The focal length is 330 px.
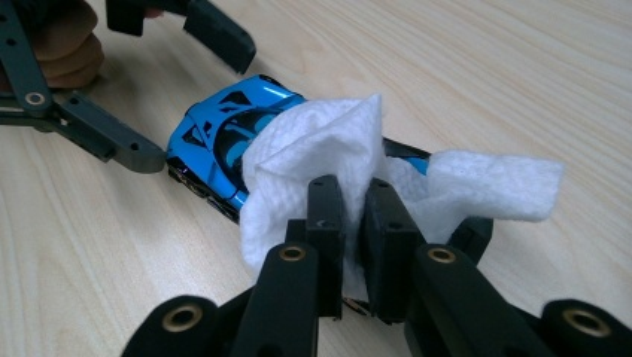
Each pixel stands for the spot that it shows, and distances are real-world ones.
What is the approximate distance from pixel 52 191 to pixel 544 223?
0.242 metres

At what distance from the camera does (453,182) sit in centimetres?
9.7

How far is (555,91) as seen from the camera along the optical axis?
17.5 cm

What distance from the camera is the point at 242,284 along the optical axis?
137 millimetres

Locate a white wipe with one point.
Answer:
(328, 156)

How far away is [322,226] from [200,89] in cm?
16.3

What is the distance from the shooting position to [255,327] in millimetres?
49

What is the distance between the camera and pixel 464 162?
97mm

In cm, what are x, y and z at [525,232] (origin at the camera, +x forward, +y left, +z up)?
(13.7, -8.9, -2.3)

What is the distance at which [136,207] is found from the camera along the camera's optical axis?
16.2cm

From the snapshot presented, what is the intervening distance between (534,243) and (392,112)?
9.1cm

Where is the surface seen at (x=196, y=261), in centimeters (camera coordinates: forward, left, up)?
(14.4, 5.3, -3.7)

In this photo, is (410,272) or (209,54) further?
(209,54)

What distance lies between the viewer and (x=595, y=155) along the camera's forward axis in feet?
0.501

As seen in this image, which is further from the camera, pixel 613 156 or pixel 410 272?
pixel 613 156

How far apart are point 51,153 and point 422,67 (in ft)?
0.733

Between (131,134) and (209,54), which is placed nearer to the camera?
(131,134)

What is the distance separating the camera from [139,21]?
0.563ft
